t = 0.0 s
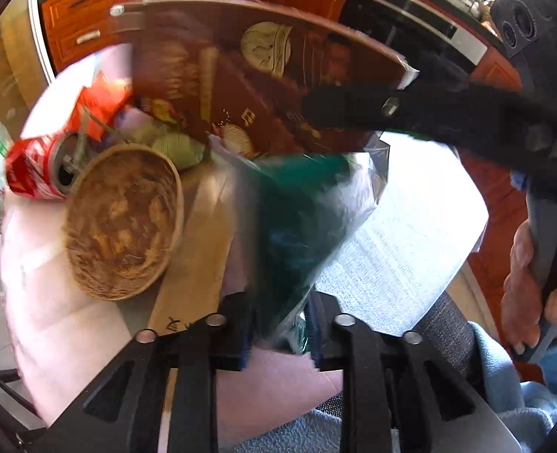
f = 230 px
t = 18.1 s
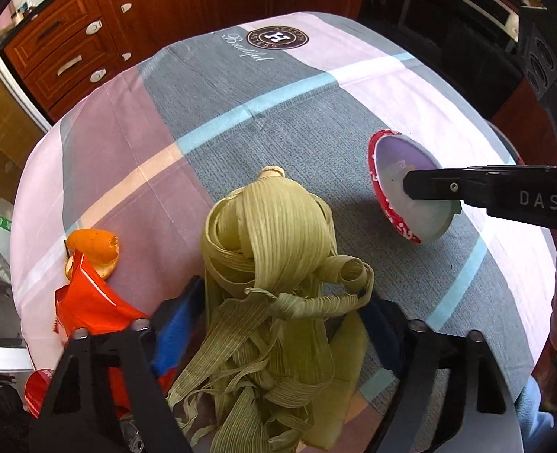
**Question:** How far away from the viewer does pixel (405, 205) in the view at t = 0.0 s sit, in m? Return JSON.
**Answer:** {"result_m": 0.188}

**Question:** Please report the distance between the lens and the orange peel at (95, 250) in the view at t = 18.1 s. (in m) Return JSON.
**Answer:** {"result_m": 0.113}

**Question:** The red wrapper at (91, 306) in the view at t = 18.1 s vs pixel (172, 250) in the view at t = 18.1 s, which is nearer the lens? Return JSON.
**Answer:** {"result": "red wrapper at (91, 306) in the view at t = 18.1 s"}

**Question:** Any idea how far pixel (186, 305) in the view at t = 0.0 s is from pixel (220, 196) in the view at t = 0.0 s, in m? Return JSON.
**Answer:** {"result_m": 0.076}

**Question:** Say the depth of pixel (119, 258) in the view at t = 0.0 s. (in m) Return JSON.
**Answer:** {"result_m": 0.119}

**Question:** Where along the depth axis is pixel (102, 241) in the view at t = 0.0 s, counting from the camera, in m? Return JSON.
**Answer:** {"result_m": 0.121}

